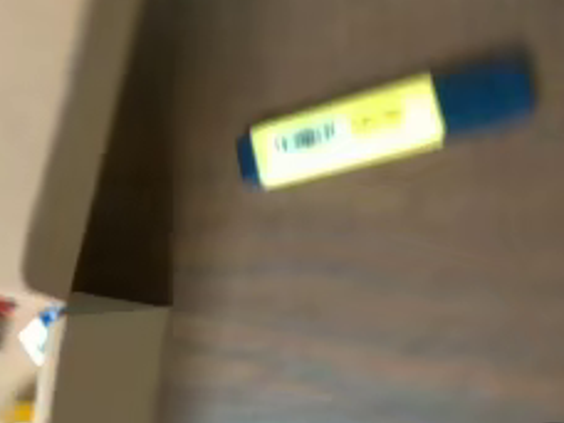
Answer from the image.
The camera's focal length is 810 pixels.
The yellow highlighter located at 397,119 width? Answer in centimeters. My estimate is 2.9 cm.
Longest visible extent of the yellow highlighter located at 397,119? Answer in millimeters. 115 mm, roughly.
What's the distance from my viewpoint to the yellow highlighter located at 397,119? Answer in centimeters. About 31.4 cm from the camera.
